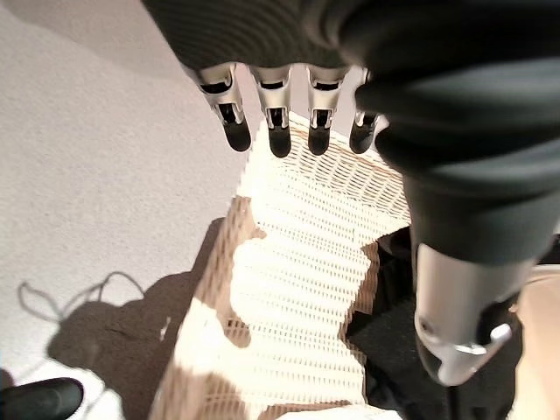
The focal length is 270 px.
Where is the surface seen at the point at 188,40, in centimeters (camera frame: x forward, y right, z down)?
(6.8, -2.4, -4.6)

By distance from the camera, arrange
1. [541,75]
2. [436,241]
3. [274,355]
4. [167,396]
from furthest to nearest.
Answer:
1. [274,355]
2. [167,396]
3. [436,241]
4. [541,75]

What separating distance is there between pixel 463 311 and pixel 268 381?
0.701ft

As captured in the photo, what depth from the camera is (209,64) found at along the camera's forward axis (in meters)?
0.076

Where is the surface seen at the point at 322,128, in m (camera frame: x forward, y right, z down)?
(0.177, 0.023, -0.063)

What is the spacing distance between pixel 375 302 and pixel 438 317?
0.235m

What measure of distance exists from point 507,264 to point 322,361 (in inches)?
9.76

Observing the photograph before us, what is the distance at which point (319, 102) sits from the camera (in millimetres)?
154

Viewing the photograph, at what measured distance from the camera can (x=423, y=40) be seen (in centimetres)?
4.9

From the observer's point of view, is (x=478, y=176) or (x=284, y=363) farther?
(x=284, y=363)

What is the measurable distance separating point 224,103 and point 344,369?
274mm

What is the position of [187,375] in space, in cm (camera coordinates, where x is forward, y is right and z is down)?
(18.7, -6.7, 10.2)

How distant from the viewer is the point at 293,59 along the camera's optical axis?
71 millimetres

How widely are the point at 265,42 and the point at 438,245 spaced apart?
2.69 inches

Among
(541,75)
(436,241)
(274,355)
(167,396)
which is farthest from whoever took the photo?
(274,355)

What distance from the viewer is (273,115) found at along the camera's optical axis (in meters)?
0.162

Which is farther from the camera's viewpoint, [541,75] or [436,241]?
[436,241]

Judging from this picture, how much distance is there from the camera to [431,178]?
0.061 m

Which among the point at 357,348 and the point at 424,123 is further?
the point at 357,348

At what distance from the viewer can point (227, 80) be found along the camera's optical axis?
11.1 centimetres

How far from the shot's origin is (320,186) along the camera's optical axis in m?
0.346

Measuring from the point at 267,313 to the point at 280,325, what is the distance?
0.018 meters

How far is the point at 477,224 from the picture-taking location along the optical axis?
6.5cm
